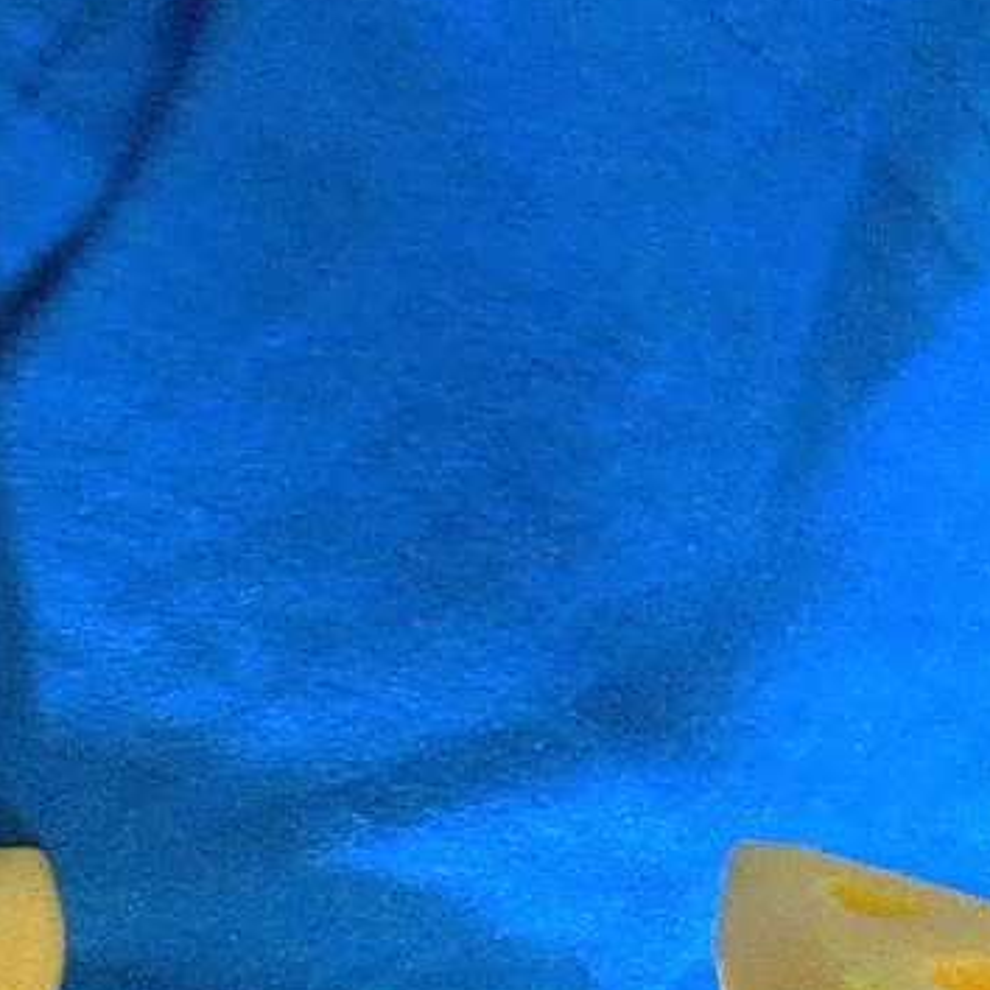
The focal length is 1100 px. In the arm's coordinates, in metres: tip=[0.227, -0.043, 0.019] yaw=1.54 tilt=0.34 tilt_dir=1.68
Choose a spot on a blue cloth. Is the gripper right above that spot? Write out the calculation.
Blue cloth: at (381, 392)
Where the gripper would land: (370, 883)
Offset right in the picture ≈ 0.003 m
Offset up in the picture ≈ 0.042 m
Picture right, in the arm's axes = (cos(yaw), sin(yaw)) = (cos(1.54), sin(1.54)) = (0.031, 1.000)
Picture up, in the arm's axes = (-sin(yaw), cos(yaw)) = (-1.000, 0.031)
Move = offset right * picture right + offset up * picture up = 0.003 * (0.031, 1.000) + 0.042 * (-1.000, 0.031) = (-0.042, 0.004) m
Goal = tip + move = (0.227, -0.043) + (-0.042, 0.004) = (0.185, -0.039) m
Distance to move = sqrt((-0.042)^2 + 0.004^2) = 0.042 m
Lined up (within 0.02 m)? 0.042 >= 0.02, so no
